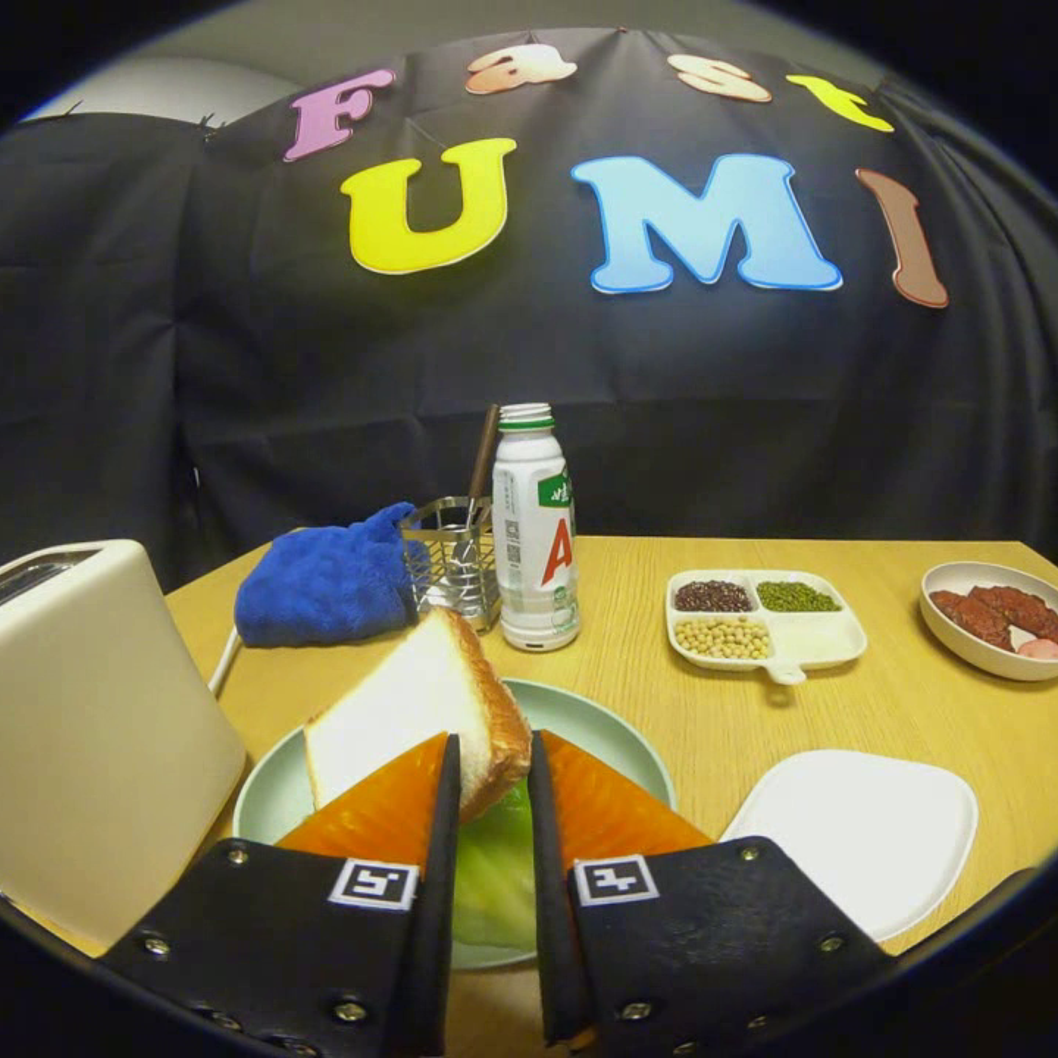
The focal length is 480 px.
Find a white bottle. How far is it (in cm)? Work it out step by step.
Position in the image: (534, 529)
Opposite edges: (492, 530), (573, 524)
Size in pixels = sqrt((573 - 492)^2 + (530 - 524)^2) = 81 px
Physical size: about 6.0 cm
Distance = focal length * physical size / size in pixels = 480 * 6.0 / 81 = 35.6 cm
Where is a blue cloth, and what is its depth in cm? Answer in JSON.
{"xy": [328, 584], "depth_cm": 41.8}
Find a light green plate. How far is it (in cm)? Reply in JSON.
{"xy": [610, 733], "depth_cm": 23.9}
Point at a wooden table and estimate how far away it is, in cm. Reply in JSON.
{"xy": [866, 706], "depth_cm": 23.9}
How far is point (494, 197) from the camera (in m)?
0.567
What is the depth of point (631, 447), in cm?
64.4
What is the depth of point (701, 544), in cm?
57.6
